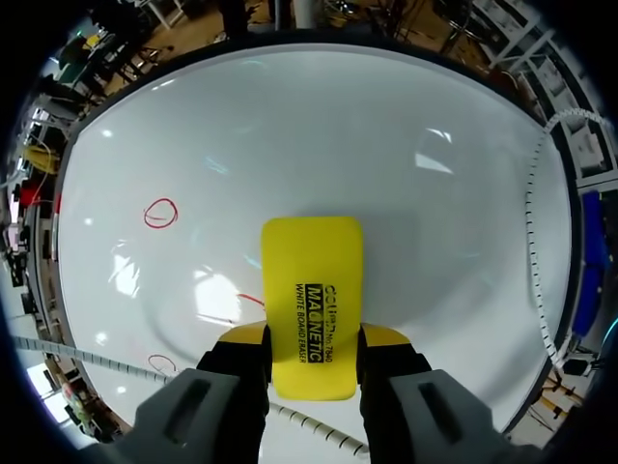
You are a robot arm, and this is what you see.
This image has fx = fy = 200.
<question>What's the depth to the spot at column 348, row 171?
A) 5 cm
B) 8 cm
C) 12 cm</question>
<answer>C</answer>
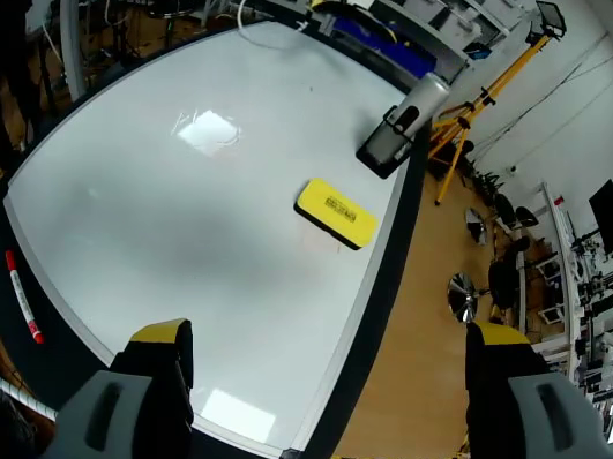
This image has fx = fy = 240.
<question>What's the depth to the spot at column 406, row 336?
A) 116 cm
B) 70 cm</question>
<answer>A</answer>
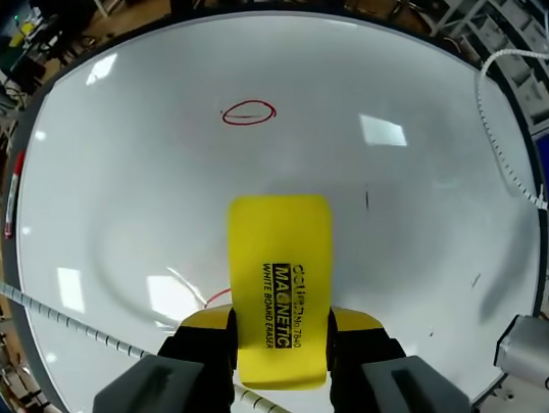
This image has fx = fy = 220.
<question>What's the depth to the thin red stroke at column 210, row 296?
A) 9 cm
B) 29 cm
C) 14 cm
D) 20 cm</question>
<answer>C</answer>
